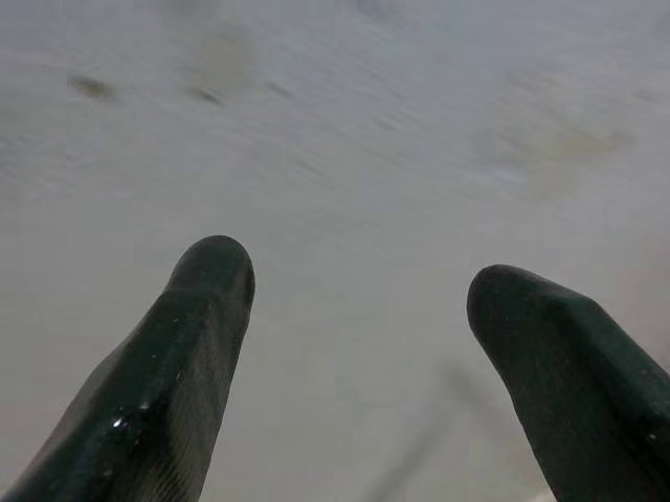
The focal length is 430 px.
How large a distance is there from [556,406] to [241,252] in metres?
0.070

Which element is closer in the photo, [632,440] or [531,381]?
[632,440]

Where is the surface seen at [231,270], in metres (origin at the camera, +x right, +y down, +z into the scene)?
(-0.022, 0.005, 0.088)

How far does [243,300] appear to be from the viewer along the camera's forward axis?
94mm

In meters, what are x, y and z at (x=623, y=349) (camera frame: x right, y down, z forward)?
(0.042, 0.015, 0.063)

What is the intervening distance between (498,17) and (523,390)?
182 millimetres

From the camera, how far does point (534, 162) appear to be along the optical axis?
0.236m

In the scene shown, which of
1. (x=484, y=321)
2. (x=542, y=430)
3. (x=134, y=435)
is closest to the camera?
(x=134, y=435)

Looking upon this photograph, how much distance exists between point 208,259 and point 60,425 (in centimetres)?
3.9

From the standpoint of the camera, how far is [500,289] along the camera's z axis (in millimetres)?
89

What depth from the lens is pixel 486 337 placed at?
98 millimetres

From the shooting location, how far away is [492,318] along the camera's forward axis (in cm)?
9.4

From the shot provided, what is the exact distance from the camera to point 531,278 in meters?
0.086

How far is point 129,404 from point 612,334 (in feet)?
0.232

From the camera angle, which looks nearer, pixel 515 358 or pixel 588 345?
pixel 588 345

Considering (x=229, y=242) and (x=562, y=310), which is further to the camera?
(x=229, y=242)

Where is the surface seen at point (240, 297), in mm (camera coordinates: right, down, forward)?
(-21, 11, 90)

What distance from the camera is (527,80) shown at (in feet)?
0.737

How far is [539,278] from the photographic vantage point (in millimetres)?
86

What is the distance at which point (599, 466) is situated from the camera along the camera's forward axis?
6.2 centimetres

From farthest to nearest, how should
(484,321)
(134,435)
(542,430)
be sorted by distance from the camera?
(484,321) → (542,430) → (134,435)

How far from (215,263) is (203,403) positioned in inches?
1.13
